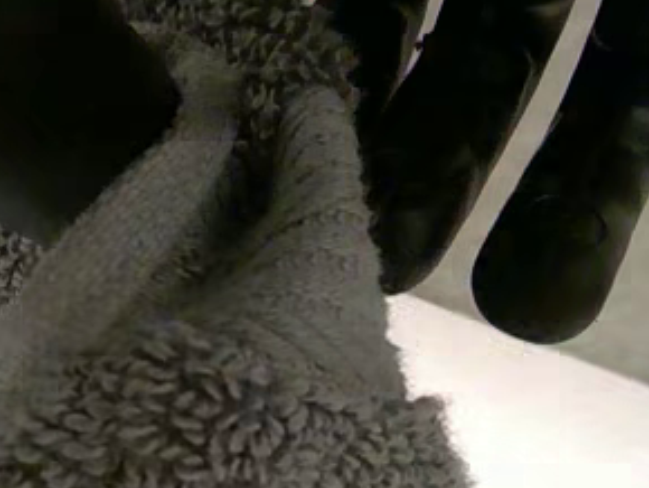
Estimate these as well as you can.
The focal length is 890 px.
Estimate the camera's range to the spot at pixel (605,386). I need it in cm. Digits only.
62.9
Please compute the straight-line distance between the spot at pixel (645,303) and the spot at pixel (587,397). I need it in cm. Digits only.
10.3
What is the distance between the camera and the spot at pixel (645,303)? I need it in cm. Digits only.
66.6
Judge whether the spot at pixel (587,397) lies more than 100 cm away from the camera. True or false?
false
